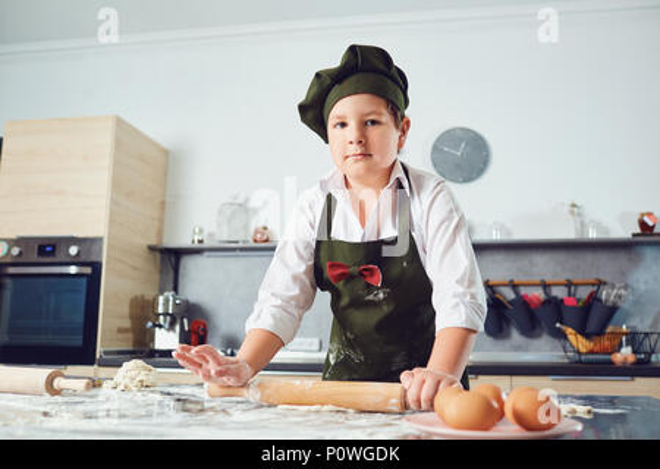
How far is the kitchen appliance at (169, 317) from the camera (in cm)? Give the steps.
Endpoints: (166, 291), (166, 350)
True size ≈ 29.2 cm
Size in pixels = 350 - 291 = 59 px
Focal length ≈ 600 px
Depth = focal length * true size / size in pixels = 600 * 29.2 / 59 = 296.9 cm
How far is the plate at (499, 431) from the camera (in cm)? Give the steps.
Endpoints: (408, 424), (582, 430)
True size ≈ 18.1 cm
Size in pixels = sqrt((582 - 408)^2 + (430 - 424)^2) = 174 px
Depth = focal length * true size / size in pixels = 600 * 18.1 / 174 = 62.4 cm
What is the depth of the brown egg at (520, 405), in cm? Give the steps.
Endpoints: (527, 386), (527, 429)
True size ≈ 4.6 cm
Size in pixels = 429 - 386 = 43 px
Depth = focal length * true size / size in pixels = 600 * 4.6 / 43 = 64.2 cm
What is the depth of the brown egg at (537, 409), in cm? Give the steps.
Endpoints: (505, 409), (560, 409)
True size ≈ 5.8 cm
Size in pixels = 560 - 505 = 55 px
Depth = focal length * true size / size in pixels = 600 * 5.8 / 55 = 63.3 cm
